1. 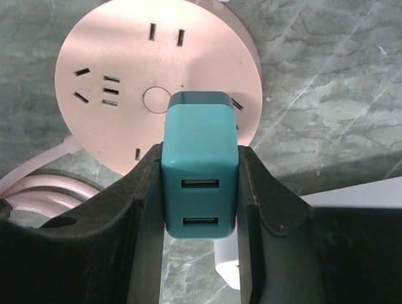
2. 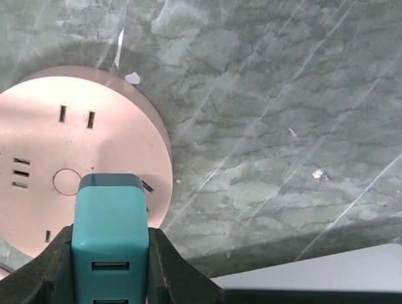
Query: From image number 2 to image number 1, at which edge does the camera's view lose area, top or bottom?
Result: top
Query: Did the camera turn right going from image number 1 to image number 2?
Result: yes
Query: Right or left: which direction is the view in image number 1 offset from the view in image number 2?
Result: left
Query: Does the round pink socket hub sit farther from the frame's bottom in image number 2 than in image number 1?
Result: no
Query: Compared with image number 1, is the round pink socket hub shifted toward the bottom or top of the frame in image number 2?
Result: bottom
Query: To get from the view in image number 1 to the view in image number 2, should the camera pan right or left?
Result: right
